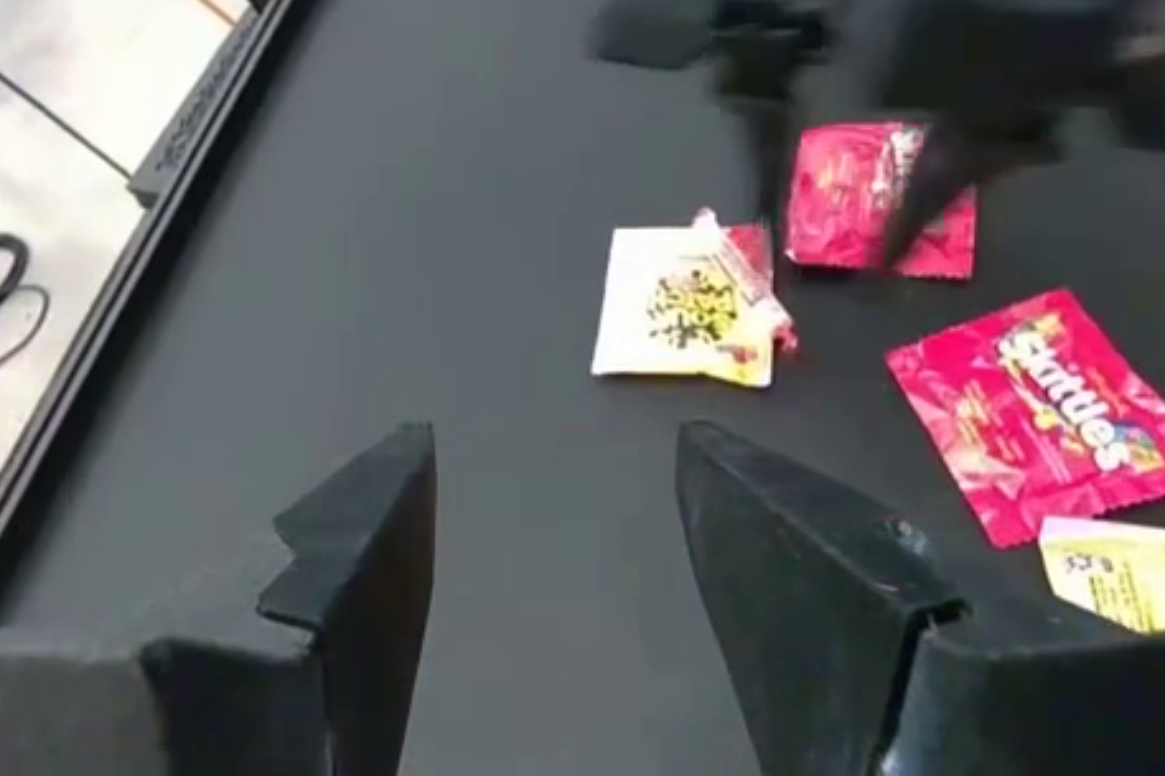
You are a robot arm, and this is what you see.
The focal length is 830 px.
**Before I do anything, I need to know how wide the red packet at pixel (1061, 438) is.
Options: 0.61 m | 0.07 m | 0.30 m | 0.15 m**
0.07 m

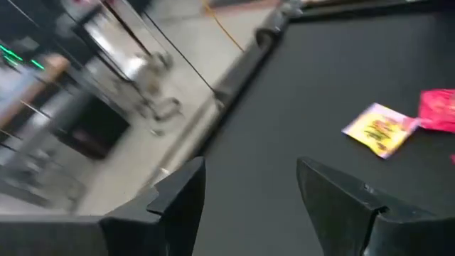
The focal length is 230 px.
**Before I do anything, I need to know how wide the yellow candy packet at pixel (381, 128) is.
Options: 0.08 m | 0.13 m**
0.08 m

